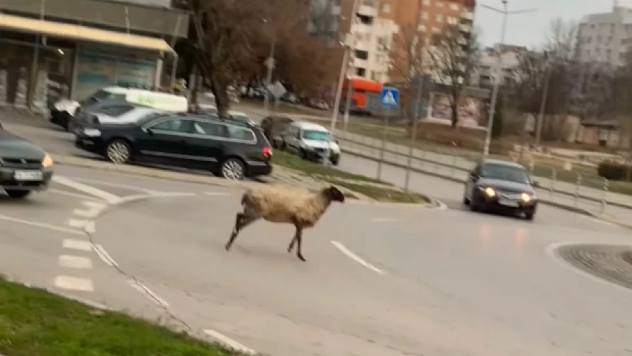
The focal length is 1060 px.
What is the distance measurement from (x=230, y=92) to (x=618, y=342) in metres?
67.9

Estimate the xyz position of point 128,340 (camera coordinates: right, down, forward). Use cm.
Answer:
(-131, 114, 741)

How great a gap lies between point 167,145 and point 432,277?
47.1ft

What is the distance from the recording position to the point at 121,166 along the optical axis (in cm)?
2652

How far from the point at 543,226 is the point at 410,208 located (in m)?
3.96

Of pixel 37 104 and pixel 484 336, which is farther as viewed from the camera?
pixel 37 104

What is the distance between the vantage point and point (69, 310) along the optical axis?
8.31 metres

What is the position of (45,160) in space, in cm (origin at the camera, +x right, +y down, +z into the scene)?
(-440, -29, 1719)

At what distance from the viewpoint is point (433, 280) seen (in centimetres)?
1470

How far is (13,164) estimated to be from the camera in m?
16.5

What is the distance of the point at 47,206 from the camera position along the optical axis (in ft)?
56.8

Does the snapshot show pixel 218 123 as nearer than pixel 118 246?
No

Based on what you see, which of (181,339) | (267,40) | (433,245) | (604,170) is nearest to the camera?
(181,339)

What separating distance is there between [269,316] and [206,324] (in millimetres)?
1002

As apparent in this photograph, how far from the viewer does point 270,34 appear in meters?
68.4

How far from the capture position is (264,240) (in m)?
16.8

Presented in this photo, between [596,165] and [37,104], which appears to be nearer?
[37,104]

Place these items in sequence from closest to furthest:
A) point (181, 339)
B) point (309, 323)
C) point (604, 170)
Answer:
point (181, 339) → point (309, 323) → point (604, 170)

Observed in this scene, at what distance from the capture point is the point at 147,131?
27.8 meters

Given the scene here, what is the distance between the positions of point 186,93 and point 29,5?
62.3 feet

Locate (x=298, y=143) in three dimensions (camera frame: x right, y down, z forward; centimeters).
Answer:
(-81, -159, 4869)

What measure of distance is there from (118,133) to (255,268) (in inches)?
579

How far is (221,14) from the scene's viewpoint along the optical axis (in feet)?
174
